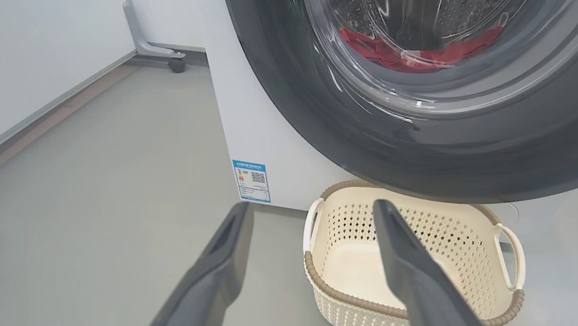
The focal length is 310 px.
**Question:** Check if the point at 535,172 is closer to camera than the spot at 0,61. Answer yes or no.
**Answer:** Yes.

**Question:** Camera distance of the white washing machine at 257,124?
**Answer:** I'd say 20.1 inches.

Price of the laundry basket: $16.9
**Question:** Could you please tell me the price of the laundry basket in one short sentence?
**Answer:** The laundry basket costs $16.9.

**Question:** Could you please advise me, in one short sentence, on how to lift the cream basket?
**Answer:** Hold it by both side handles and lift it evenly.

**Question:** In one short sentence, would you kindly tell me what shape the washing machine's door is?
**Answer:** The washing machine's door is round.

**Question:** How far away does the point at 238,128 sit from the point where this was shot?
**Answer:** Its depth is about 20.8 inches.

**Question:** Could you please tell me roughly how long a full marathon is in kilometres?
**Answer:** About 42 kilometres

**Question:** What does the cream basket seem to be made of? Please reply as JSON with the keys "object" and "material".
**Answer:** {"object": "cream basket", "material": "plastic"}

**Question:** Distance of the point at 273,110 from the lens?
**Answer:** Maybe 19.0 inches.

